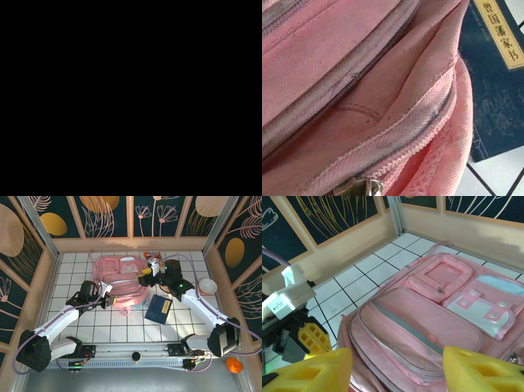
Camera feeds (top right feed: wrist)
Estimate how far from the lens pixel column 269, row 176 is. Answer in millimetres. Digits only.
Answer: 102
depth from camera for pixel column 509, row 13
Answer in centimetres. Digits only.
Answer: 40.1
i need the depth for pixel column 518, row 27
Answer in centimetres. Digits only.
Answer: 39.7
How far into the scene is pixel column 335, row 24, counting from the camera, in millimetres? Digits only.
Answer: 141
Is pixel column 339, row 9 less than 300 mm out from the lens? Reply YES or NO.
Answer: YES
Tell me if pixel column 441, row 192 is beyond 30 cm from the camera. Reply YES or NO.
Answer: NO
